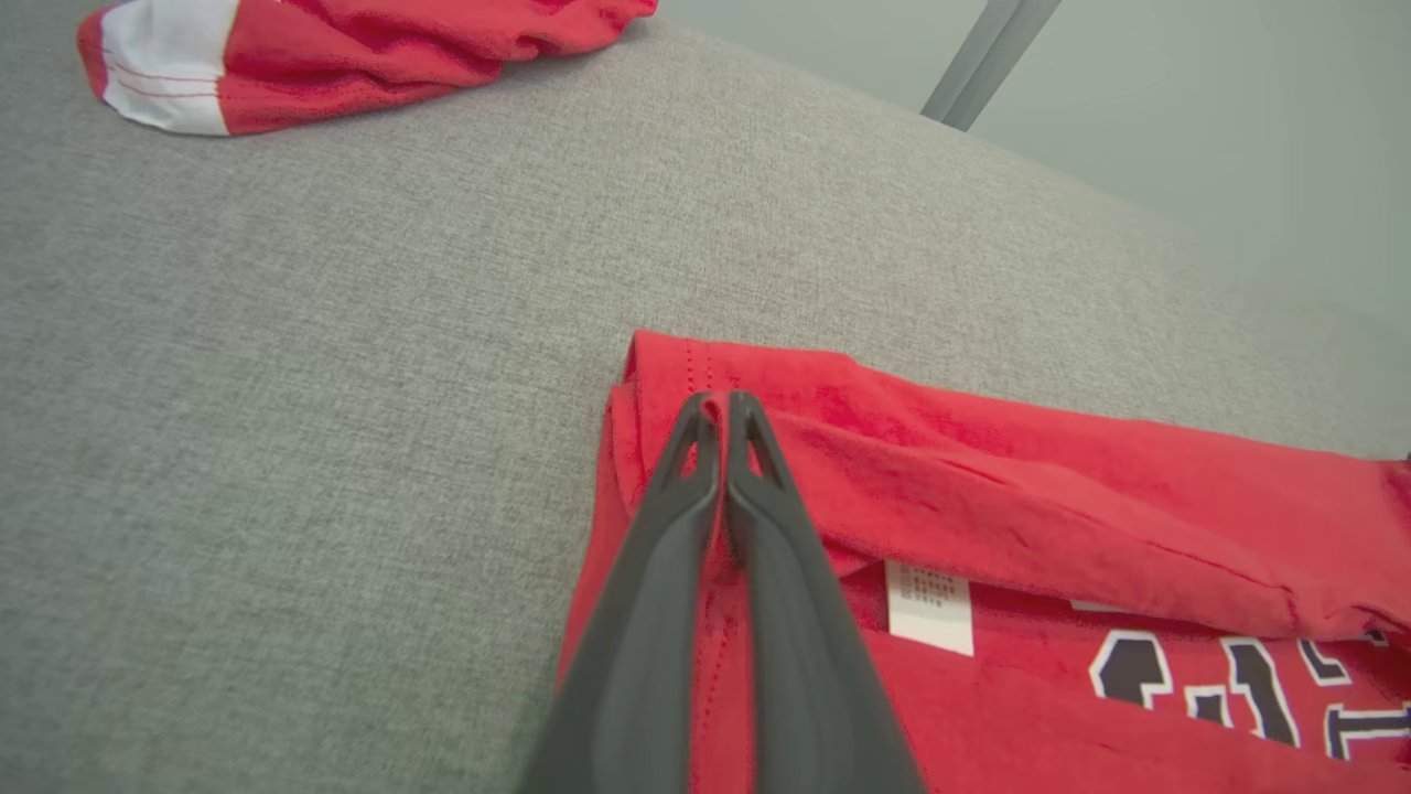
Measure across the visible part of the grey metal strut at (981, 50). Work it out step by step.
Actual size ≈ 6.1 cm
Opposite edges: (965, 39), (1010, 71)
Apparent size = √((1010 - 965)² + (71 - 39)²) = 55 px
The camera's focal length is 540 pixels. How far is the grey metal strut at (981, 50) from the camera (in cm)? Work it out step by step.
Distance = focal length × actual size / apparent size = 540 × 6.1 / 55 = 59.9 cm
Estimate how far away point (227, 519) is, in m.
0.11
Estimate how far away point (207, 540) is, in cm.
10.6
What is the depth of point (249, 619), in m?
0.10
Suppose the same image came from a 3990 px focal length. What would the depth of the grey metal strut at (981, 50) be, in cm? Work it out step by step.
Distance = focal length × actual size / apparent size = 3990 × 6.1 / 55 = 442.5 cm
